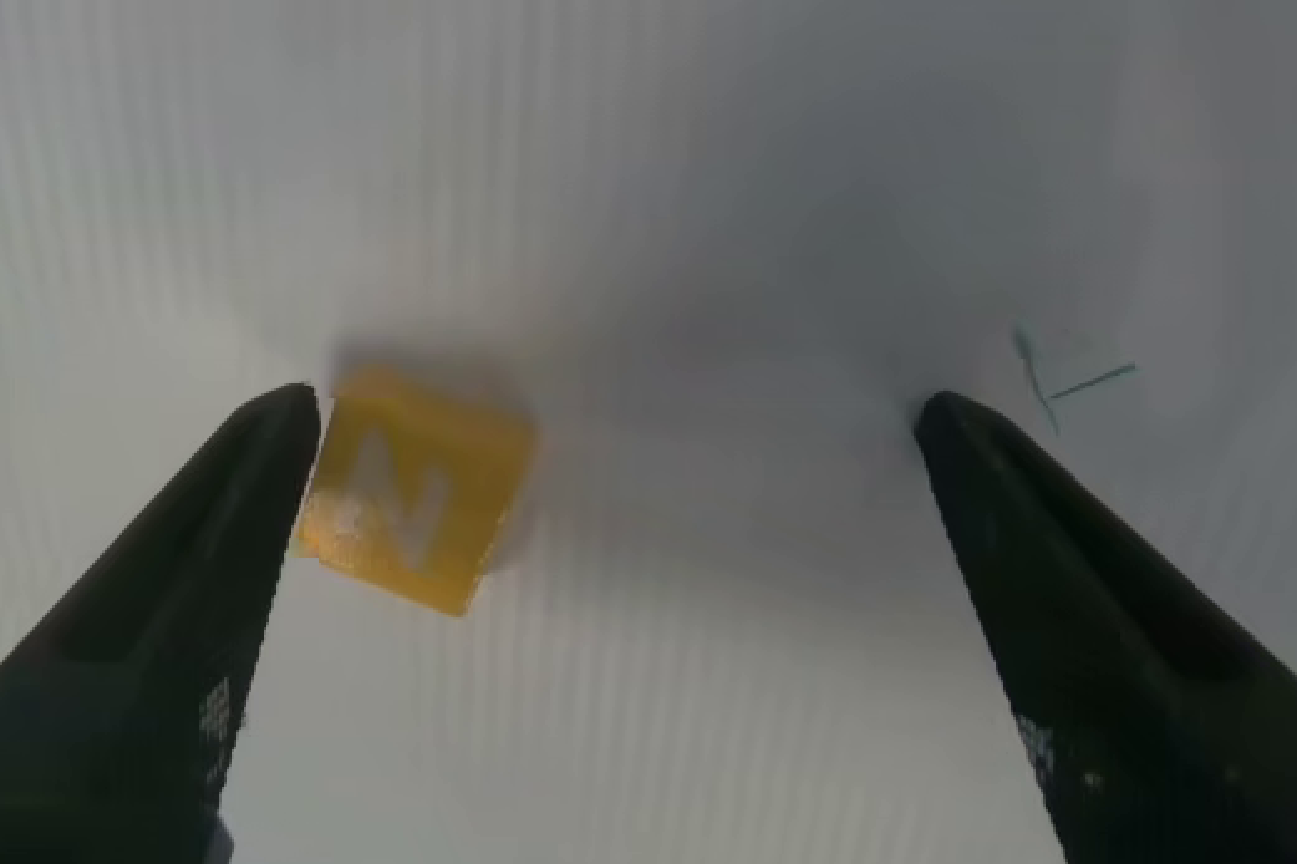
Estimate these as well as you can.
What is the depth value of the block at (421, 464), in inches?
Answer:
4.7
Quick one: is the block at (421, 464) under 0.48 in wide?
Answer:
no
